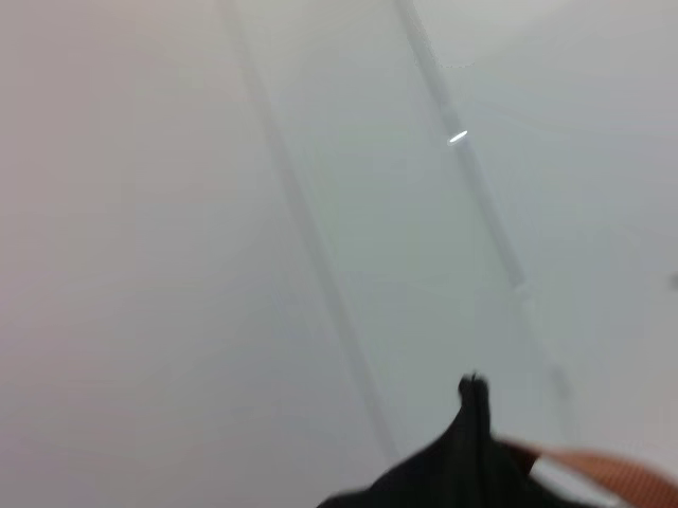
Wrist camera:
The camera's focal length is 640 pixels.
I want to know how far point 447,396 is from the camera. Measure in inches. 27.4 inches
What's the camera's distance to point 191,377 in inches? 18.3 inches
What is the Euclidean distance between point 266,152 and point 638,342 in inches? 23.1 inches
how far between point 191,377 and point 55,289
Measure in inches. 4.4 inches
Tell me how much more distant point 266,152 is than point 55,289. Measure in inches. 8.5 inches
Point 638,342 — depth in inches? 35.0 inches
